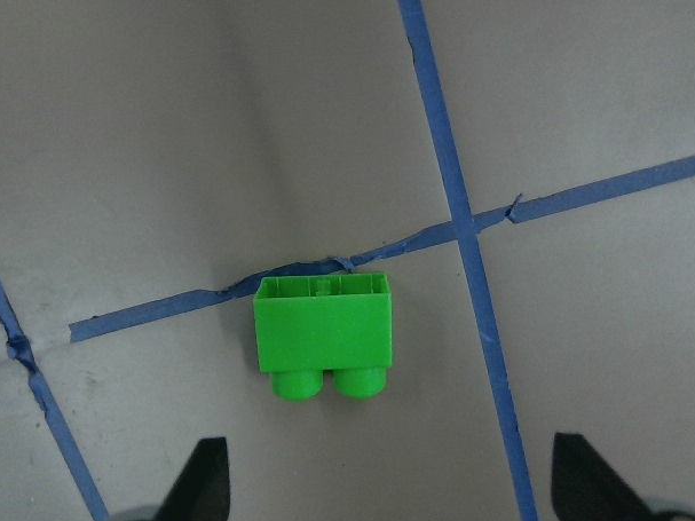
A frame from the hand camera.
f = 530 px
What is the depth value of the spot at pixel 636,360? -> 11.1 inches
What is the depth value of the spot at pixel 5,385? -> 11.3 inches
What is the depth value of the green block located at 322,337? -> 9.6 inches
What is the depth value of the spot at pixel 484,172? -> 10.1 inches
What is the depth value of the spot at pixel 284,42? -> 9.5 inches
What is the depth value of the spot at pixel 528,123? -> 9.8 inches
